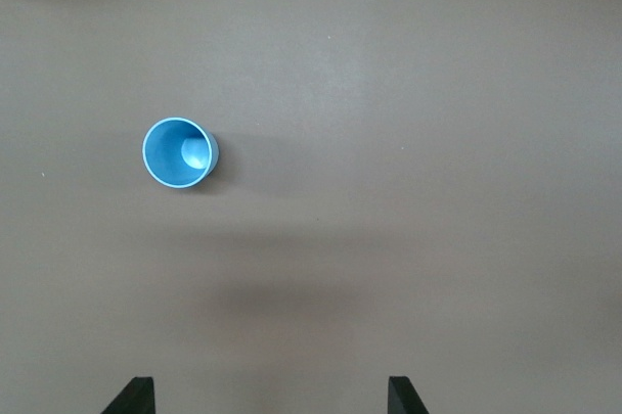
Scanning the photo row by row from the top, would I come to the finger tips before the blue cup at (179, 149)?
No.

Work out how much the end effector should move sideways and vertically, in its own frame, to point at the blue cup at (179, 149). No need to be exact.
Left 15 centimetres, then up 15 centimetres.

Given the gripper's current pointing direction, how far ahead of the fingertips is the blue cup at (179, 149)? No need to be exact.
39 centimetres.

